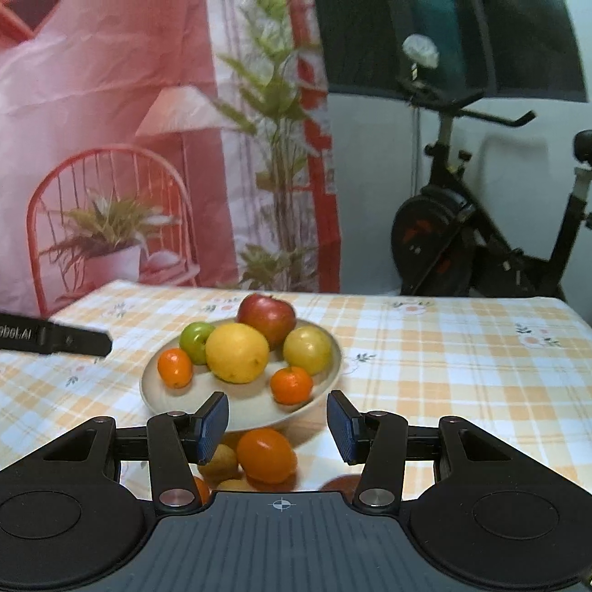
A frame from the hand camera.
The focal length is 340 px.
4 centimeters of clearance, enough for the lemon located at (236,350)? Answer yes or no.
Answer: No
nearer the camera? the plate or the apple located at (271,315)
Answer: The plate
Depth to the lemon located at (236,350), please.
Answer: 30.0 centimeters
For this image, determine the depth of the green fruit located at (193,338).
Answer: 34.2 centimeters
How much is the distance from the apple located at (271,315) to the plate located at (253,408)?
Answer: 10.0 centimeters
